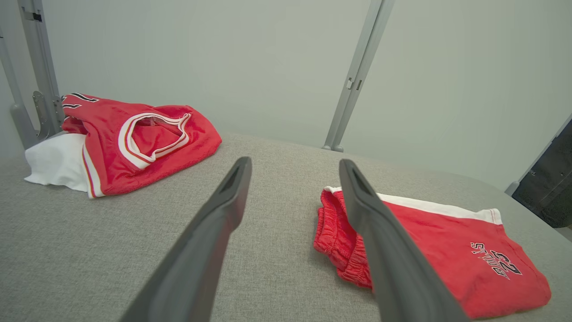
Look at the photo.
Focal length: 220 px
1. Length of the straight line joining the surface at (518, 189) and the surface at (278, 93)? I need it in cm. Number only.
122.9
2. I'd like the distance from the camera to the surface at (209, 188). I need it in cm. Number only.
29.3
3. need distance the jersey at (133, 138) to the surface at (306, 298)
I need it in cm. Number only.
31.5
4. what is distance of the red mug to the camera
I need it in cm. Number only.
no red mug in view
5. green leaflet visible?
no
